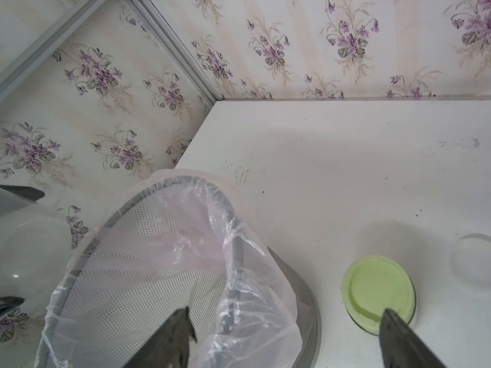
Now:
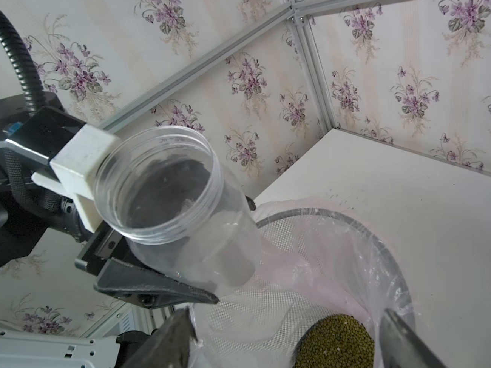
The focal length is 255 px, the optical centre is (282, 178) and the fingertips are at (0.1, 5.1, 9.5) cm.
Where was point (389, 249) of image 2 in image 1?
[222, 190]
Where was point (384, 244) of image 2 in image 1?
[218, 187]
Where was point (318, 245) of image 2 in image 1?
[184, 215]
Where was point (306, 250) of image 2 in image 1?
[178, 225]
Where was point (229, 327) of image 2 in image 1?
[117, 334]
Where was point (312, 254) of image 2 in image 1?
[187, 227]
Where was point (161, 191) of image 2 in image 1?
out of view
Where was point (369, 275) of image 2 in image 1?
[211, 221]
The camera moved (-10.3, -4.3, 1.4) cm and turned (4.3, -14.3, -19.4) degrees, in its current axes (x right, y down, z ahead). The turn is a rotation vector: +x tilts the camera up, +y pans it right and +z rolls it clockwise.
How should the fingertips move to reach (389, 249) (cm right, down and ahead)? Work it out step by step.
Match in image 1: (222, 190)
Lens distortion: small
Without the rotation = (222, 190) rotated by (-4.3, 14.3, 19.4) degrees = (282, 199)
Disparity in x = 282 − 389 = -107 px
Pixels from centre = 282 − 282 = 0 px
Depth = (focal length × move right − pixels from centre × move ahead) ÷ disparity = (255 × (-10.3) − 0 × 1.4) ÷ (-107) = (-2626.5 − 0) ÷ (-107) = -2626.5 ÷ (-107) = 24.5 cm
Right of the camera ≈ 10.3 cm
Down from the camera ≈ 6.4 cm
From the fingertips = (right, down, depth) − fingertips = (10.3, 6.4, 24.5) − (0.1, 5.1, 9.5) = (10.2, 1.3, 15.0) cm
Would closing now pinch that exact spot? no
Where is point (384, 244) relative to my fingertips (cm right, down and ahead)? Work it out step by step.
Match in image 1: (218, 187)
Lens distortion: small
Without the rotation = (218, 187) rotated by (-4.3, 14.3, 19.4) degrees = (279, 195)
Disparity in x = 279 − 384 = -105 px
Pixels from centre = 279 − 282 = -3 px
Depth = (focal length × move right − pixels from centre × move ahead) ÷ disparity = (255 × (-10.3) − (-3) × 1.4) ÷ (-105) = (-2626.5 − (-4.2)) ÷ (-105) = -2622.3 ÷ (-105) = 25.0 cm
Right of the camera ≈ 10.0 cm
Down from the camera ≈ 6.0 cm
From the fingertips = (right, down, depth) − fingertips = (10.0, 6.0, 25.0) − (0.1, 5.1, 9.5) = (9.9, 0.9, 15.5) cm
Would closing now pinch that exact spot? no
